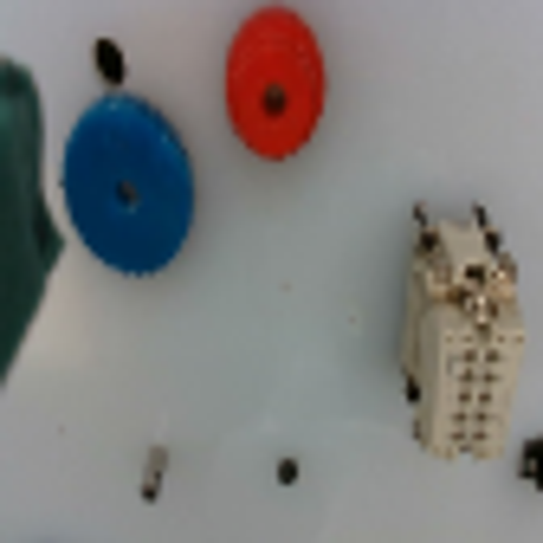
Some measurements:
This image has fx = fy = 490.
[request] Please tell me the depth of the point at (203, 113) as seen from the camera. Spell it out.
[reply] thirty-one centimetres
[request] Which is the far one, the red gear located at (274, 74) or the blue gear located at (132, 184)?
[reply] the blue gear
[request] Find the depth of the point at (436, 171). Spell it out.
[reply] thirty-one centimetres
[request] what is distance of the point at (119, 93) to the camera
Spell it out.
[reply] thirty-one centimetres
[request] How much distance lies between the red gear located at (274, 74) and the point at (332, 138), point to point? Spell it out.
[reply] six centimetres
